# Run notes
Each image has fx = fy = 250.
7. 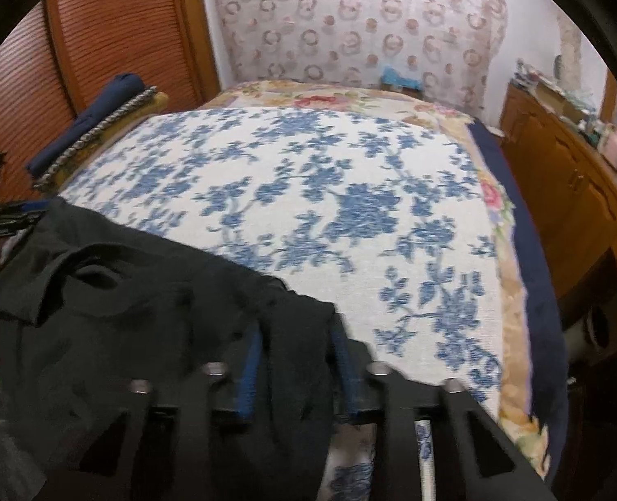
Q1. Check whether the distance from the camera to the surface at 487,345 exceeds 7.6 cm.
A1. Yes.

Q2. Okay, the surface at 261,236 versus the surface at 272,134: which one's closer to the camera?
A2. The surface at 261,236.

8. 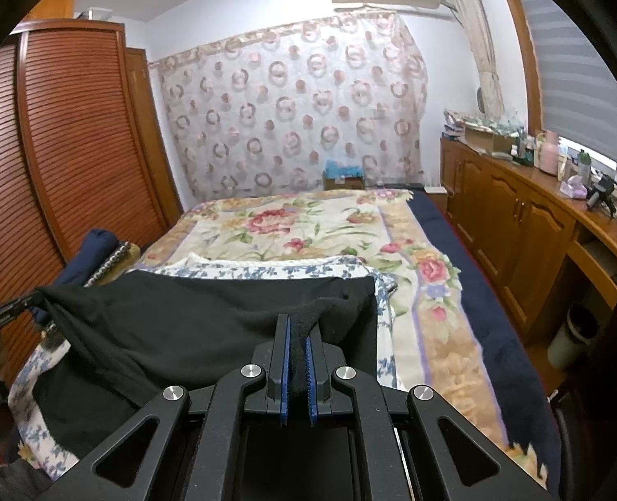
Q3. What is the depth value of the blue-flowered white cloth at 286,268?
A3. 42.5 cm.

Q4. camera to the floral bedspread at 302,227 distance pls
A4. 116.4 cm.

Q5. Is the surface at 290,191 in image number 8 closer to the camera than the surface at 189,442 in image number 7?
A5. No.

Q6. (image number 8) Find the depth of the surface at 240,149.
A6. 200.2 cm.

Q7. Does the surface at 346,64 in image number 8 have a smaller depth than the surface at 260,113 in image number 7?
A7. No.

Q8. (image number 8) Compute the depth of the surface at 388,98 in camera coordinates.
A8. 164.6 cm.

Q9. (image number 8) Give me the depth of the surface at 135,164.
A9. 109.8 cm.

